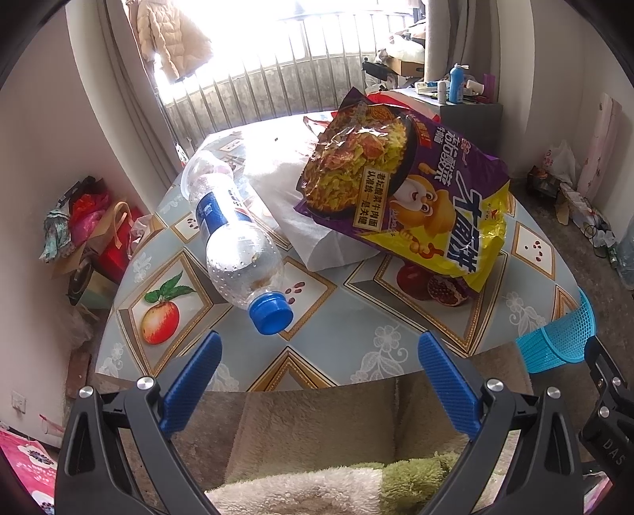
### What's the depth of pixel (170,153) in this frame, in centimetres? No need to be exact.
110 cm

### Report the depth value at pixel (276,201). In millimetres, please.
269 mm

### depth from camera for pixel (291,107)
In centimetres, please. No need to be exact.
202 cm

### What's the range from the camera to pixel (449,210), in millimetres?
202 mm

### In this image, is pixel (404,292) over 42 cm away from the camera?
No

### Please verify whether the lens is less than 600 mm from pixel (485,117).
No

